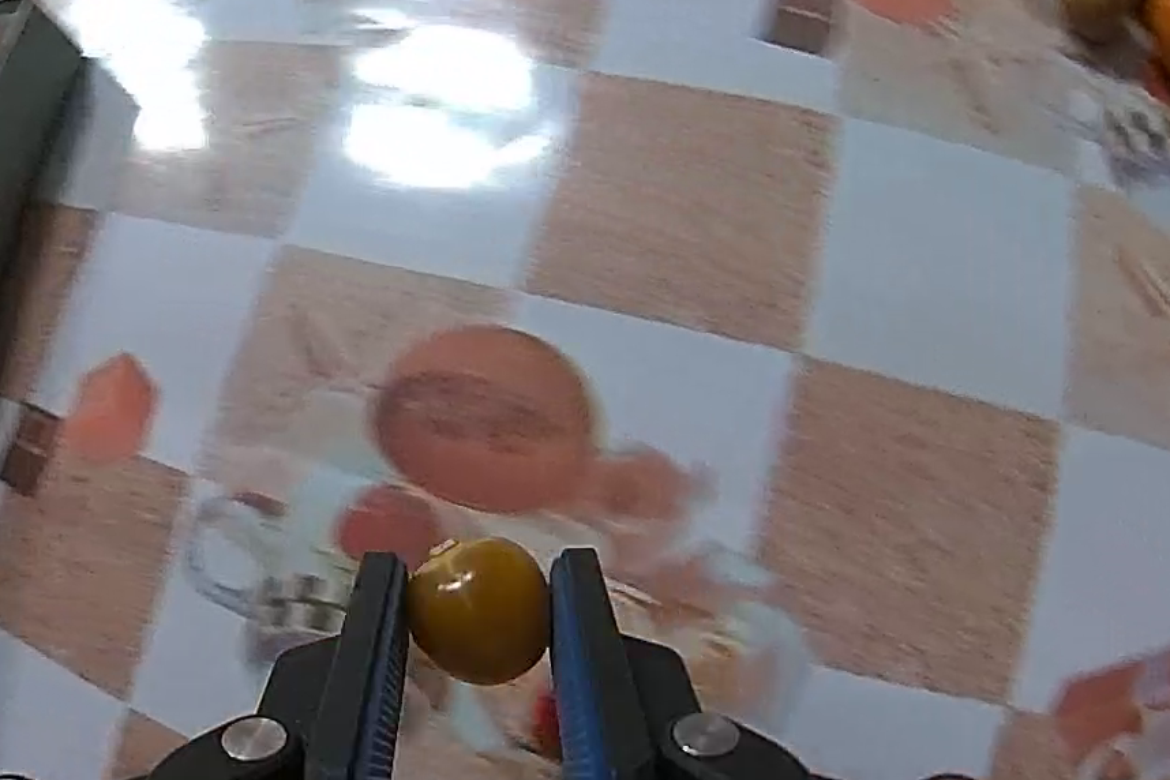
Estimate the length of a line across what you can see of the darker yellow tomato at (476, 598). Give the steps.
True span ≈ 2.2 cm
Endpoints: (473, 538), (482, 687)
Span in pixels = √((482 - 473)² + (687 - 538)²) = 149 px
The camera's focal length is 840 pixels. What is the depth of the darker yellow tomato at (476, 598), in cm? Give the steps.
Distance = focal length × true span / span in pixels = 840 × 2.2 / 149 = 12.4 cm
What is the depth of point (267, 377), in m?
0.21
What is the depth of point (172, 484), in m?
0.20
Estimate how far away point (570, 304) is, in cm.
19.1
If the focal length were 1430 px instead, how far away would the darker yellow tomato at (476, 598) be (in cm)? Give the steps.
Distance = focal length × true span / span in pixels = 1430 × 2.2 / 149 = 21.1 cm
